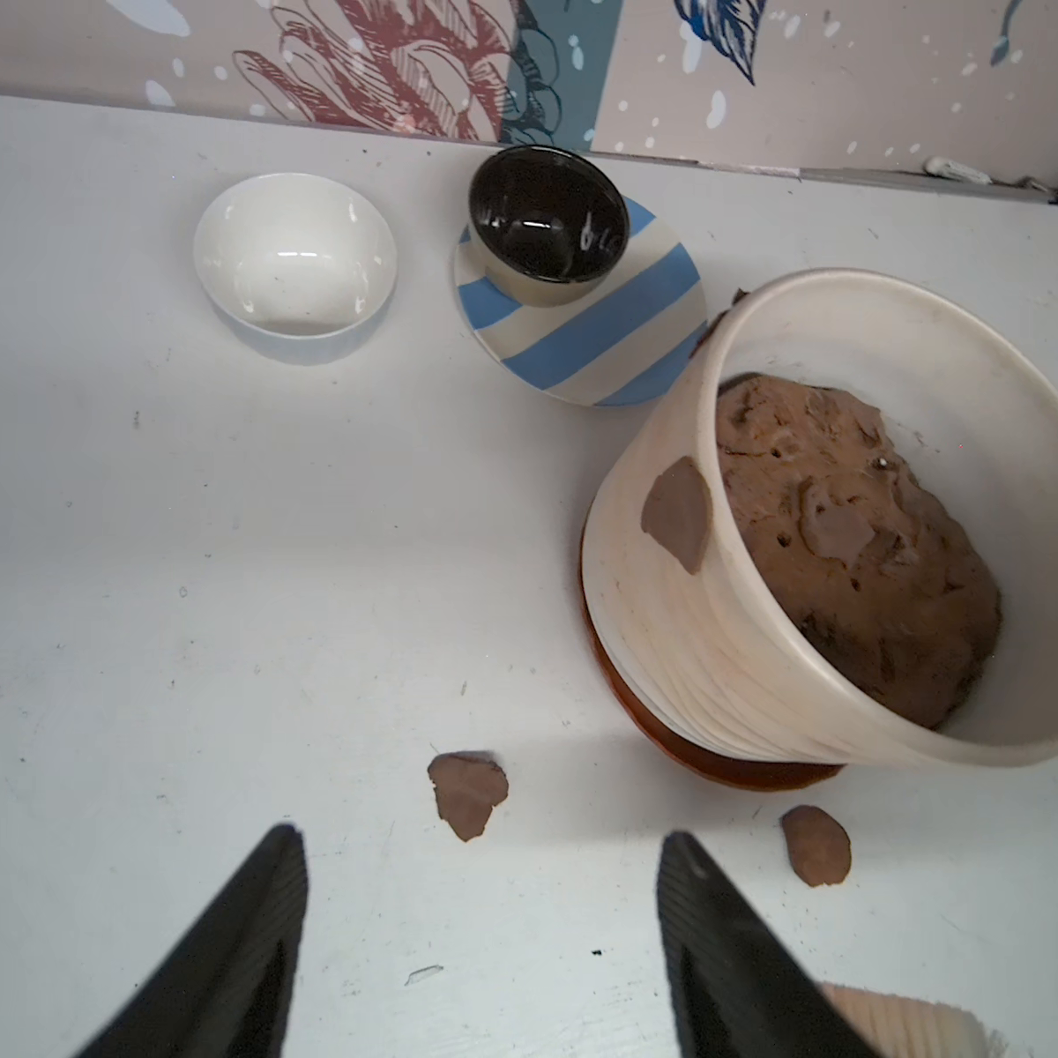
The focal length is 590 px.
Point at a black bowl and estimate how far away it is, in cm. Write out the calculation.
Pixel: (547, 211)
Opposite edges: (479, 169), (618, 260)
Size in pixels = sqrt((618 - 479)^2 + (260 - 169)^2) = 166 px
Actual size ≈ 11.3 cm
Depth = focal length * actual size / size in pixels = 590 * 11.3 / 166 = 40.2 cm
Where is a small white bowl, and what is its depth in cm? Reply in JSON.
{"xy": [294, 248], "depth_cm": 39.7}
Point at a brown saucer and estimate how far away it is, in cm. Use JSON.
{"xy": [771, 780], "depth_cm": 34.1}
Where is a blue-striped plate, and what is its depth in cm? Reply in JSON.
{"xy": [599, 350], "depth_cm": 44.5}
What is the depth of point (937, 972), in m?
0.342
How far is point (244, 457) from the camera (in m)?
0.373
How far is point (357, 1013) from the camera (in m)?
0.288
